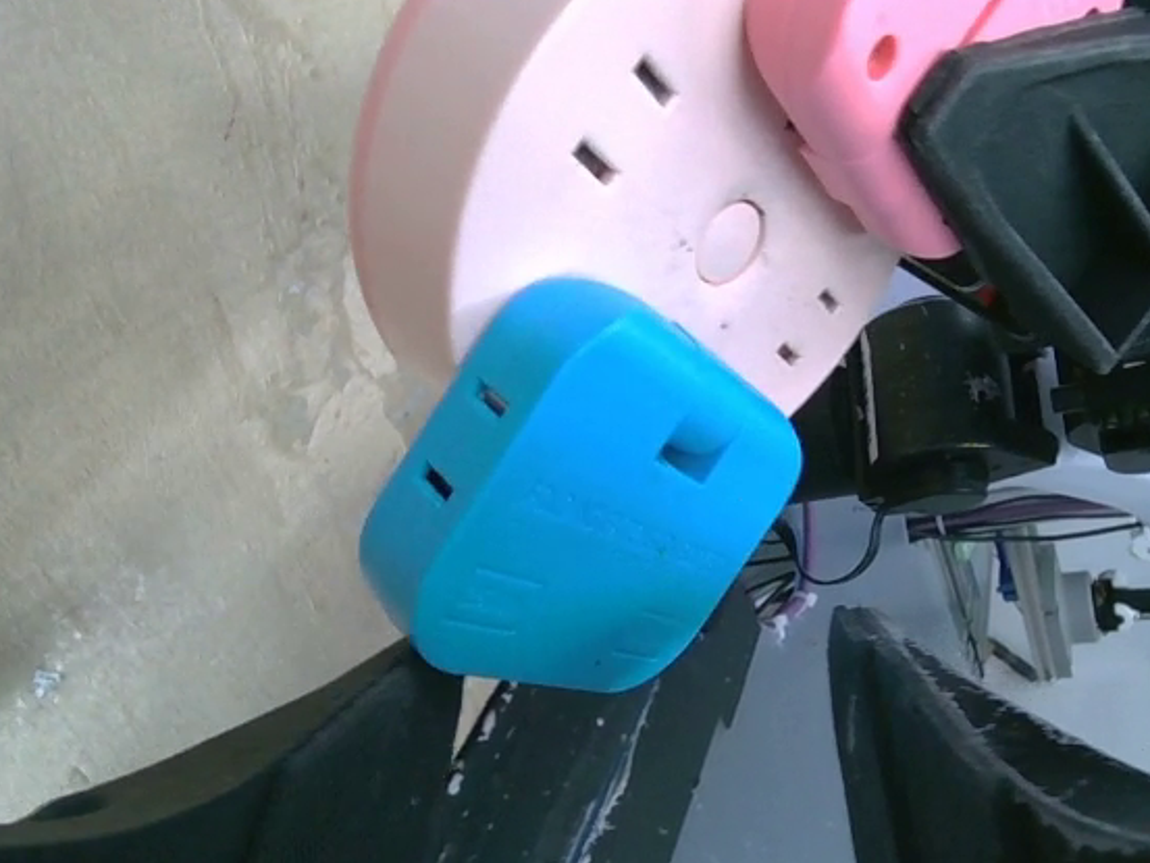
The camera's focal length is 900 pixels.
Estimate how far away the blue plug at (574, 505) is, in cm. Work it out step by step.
Real span ≈ 5.5 cm
Edge pixels: (464, 672), (687, 336)
Apparent span = √((687 - 464)² + (672 - 336)²) = 403 px
Distance = focal length · real span / apparent span = 900 · 5.5 / 403 = 12.3 cm
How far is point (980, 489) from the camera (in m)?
0.364
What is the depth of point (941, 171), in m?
0.129
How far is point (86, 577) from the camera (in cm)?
17.4
